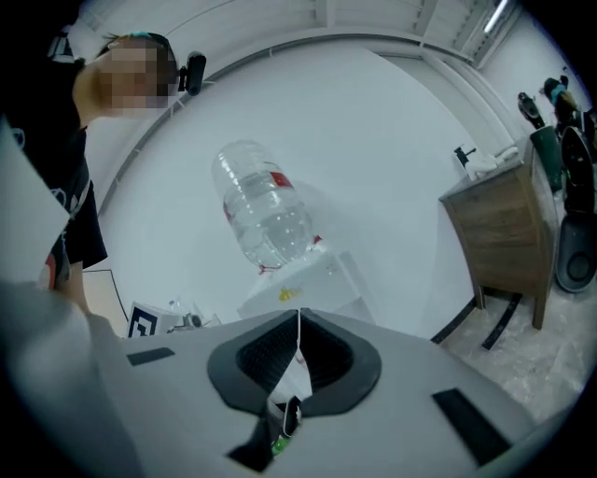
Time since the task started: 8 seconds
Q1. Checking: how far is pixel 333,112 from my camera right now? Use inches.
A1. Approximately 25.3 inches.

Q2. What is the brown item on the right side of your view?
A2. A piece of wooden furniture

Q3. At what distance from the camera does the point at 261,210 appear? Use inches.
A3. Approximately 13.6 inches.

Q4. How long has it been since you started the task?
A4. It has been 8 seconds since the task started.

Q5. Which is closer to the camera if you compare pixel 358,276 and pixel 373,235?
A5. Pixel 358,276.

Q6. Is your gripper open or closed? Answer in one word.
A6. Closed

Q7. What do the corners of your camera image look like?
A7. The corners are dark, as the wide-angle view is roughly circular.

